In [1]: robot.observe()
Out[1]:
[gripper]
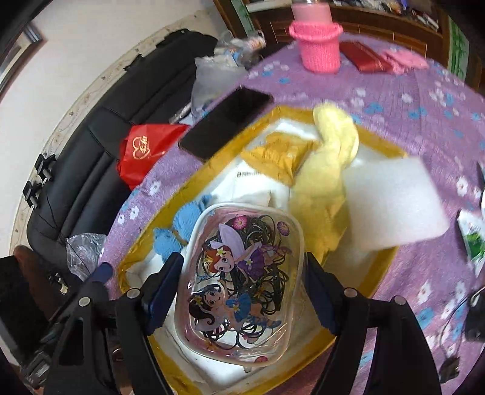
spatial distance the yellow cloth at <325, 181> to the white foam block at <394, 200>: 6cm
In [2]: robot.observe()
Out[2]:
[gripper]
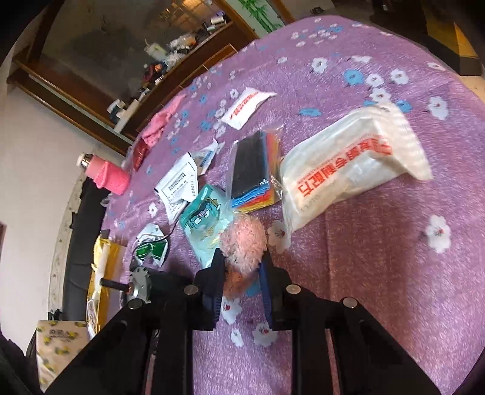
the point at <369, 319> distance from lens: 5cm
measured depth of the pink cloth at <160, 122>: 46cm
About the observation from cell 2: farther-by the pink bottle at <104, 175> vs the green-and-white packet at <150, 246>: 20cm
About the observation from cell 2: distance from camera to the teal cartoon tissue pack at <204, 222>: 17cm
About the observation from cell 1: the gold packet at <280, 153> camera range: 17cm
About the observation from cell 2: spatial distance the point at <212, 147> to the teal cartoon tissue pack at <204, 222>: 12cm
